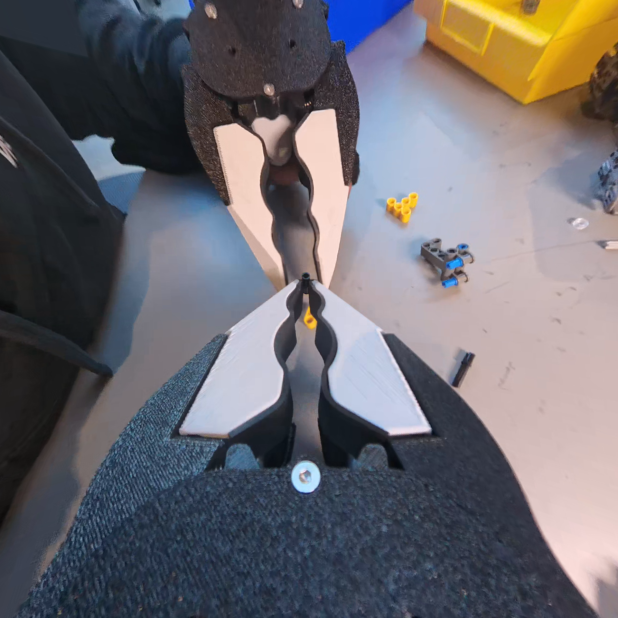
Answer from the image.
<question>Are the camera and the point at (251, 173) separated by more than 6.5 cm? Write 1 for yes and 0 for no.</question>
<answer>1</answer>
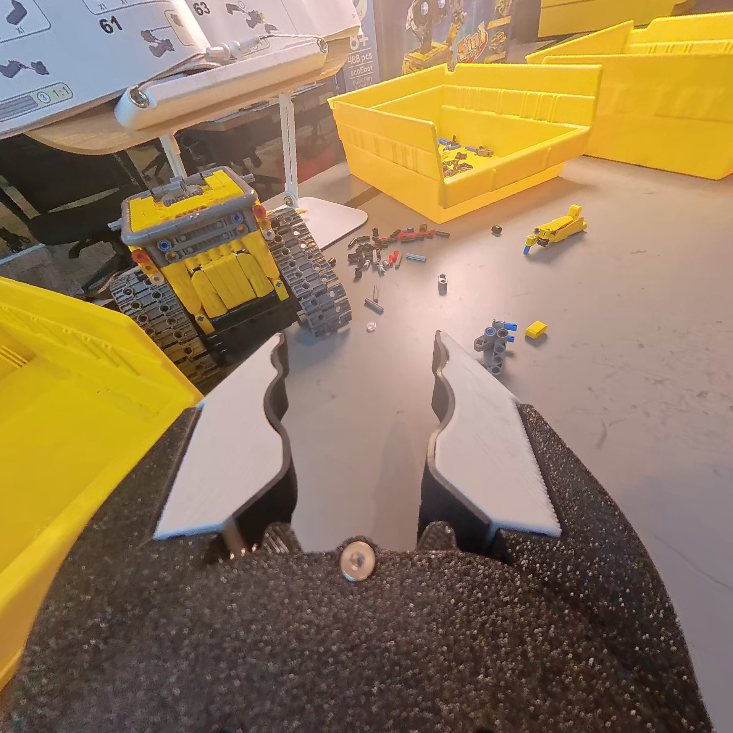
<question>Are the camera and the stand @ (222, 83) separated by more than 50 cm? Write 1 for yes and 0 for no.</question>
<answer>0</answer>
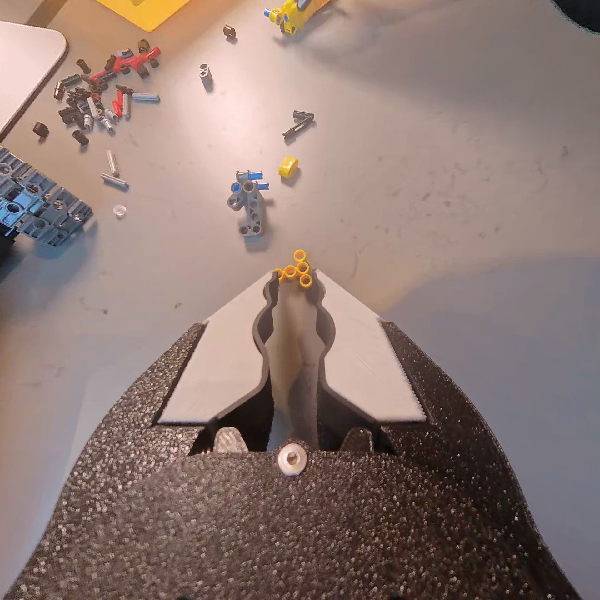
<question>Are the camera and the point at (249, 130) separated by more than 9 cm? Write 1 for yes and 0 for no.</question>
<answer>1</answer>
